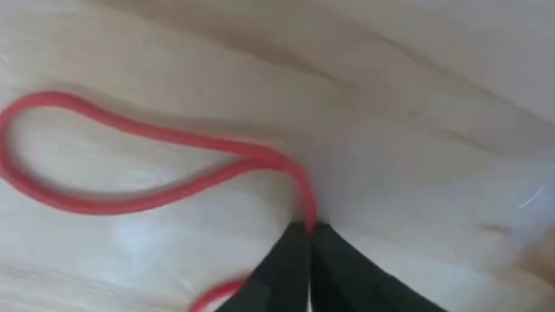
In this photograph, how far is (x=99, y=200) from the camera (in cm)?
8.8

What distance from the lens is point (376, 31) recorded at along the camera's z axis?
0.071 m

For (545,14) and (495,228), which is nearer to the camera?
(545,14)

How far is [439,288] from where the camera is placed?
11.1 centimetres

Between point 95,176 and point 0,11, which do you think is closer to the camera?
point 0,11

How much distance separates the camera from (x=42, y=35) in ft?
0.224

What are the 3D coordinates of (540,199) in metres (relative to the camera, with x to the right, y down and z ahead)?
(0.063, 0.010, 0.096)

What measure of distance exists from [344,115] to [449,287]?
0.065 meters

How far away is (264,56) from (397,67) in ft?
0.082

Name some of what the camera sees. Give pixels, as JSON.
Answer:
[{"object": "red rubber band", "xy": [127, 171]}]

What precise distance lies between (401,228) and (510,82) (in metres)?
0.040

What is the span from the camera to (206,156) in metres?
0.084

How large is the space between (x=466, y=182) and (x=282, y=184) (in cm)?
4.2

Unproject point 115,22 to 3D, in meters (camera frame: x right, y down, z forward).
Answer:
(-0.027, -0.022, 0.067)

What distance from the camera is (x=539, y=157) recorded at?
89 mm

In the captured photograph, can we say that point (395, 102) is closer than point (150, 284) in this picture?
Yes

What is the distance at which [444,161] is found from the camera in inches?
3.44

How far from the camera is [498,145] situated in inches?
3.40
